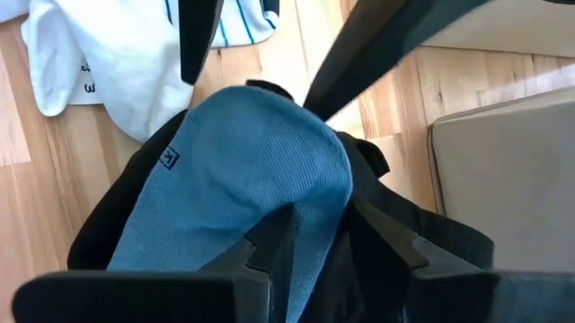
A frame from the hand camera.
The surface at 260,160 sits 9.9 centimetres from the camera.
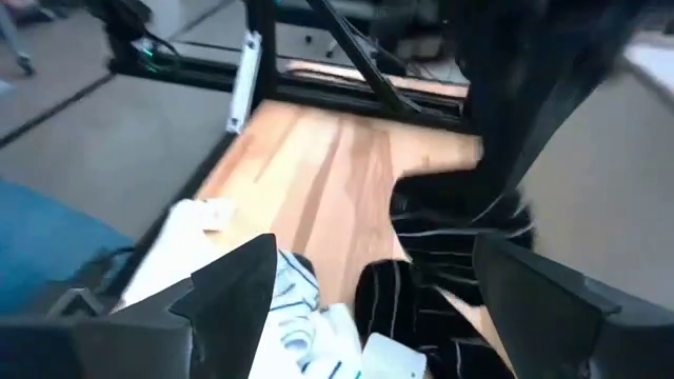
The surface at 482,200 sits 16.5 centimetres from the camera.
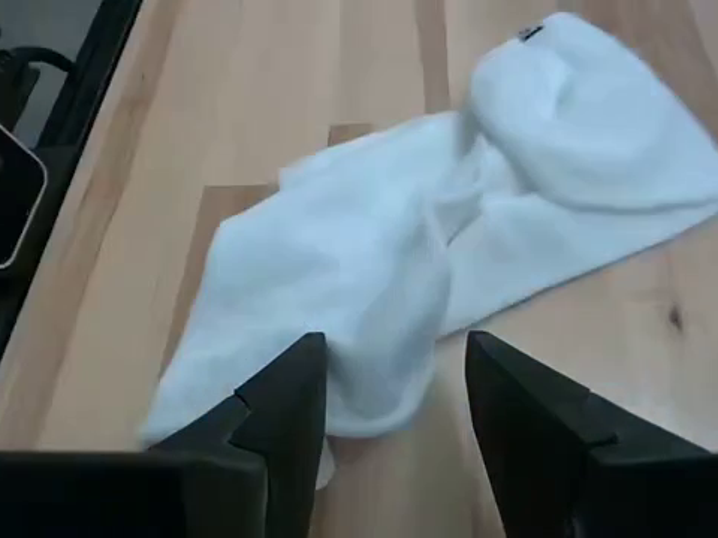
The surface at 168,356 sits 13.8 centimetres from the camera.
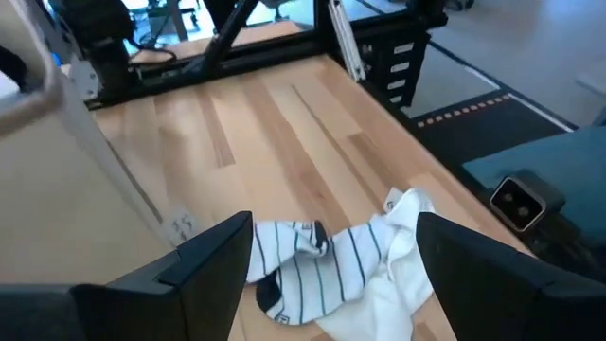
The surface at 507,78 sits 190.4 centimetres from the camera.
